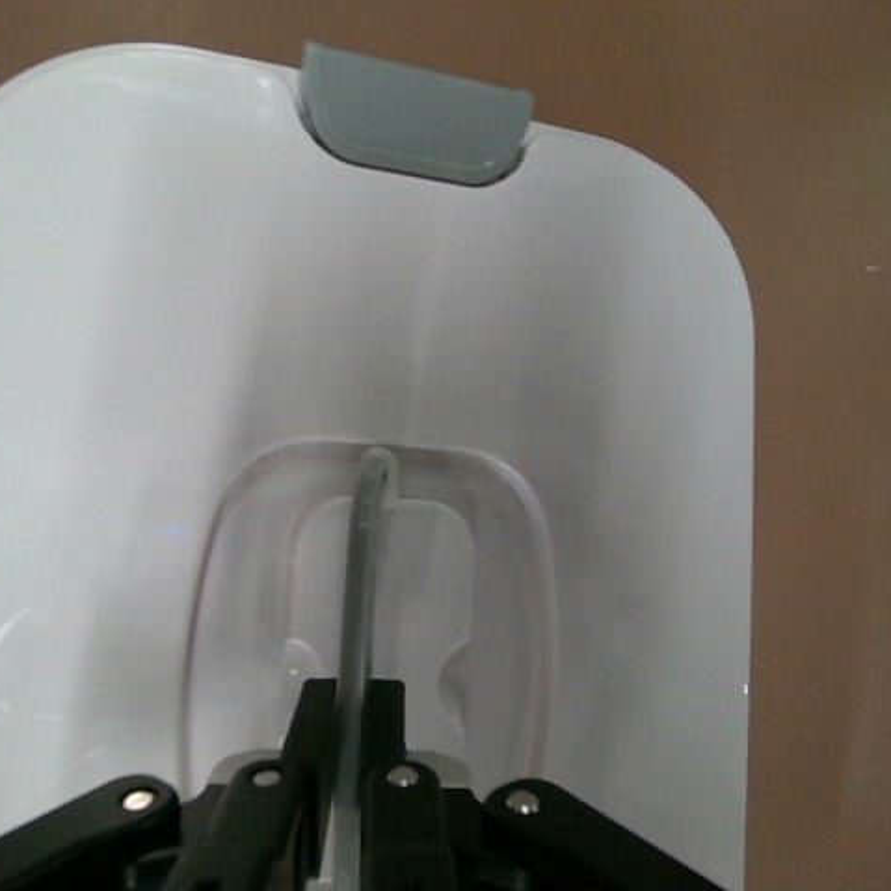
estimated width of the grey clip (metres) = 0.025
the grey clip end-to-end length (metres) = 0.059
the grey clip depth value (metres) = 0.184
